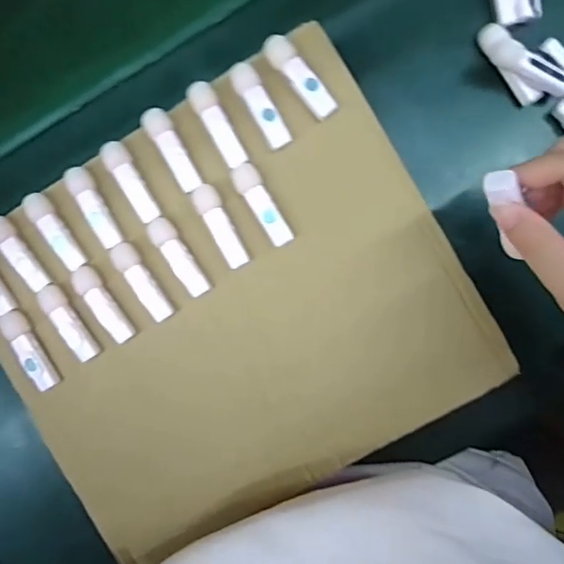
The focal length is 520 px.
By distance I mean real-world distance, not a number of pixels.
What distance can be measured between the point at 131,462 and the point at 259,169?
0.251 meters

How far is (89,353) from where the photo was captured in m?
0.400

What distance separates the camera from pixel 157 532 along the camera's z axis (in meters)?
0.413

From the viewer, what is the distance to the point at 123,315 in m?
0.399

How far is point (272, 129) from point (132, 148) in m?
0.109

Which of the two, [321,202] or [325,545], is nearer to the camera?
[325,545]

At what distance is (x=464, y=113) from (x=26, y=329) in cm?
38.9

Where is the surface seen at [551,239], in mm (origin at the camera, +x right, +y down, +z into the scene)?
(139, -22, 272)

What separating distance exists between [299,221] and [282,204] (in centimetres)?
1.8

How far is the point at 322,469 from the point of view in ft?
1.286

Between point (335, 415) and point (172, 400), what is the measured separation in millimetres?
129

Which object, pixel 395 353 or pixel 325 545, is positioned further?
pixel 395 353

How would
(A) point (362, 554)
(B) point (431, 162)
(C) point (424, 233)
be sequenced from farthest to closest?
(B) point (431, 162) > (C) point (424, 233) > (A) point (362, 554)

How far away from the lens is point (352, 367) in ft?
1.281

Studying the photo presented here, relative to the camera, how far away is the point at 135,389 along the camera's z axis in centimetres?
41.4

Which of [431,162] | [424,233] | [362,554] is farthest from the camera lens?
[431,162]

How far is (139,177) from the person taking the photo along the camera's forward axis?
0.390 m

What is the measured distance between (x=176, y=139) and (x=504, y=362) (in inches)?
11.28

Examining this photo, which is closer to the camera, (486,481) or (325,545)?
(325,545)

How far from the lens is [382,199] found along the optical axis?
0.384 meters

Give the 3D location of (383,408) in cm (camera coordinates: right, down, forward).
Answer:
(7.5, 9.4, 38.8)

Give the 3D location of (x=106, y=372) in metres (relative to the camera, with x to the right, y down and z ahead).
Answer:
(-0.139, 0.072, 0.412)

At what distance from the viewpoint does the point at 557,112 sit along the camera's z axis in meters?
0.399
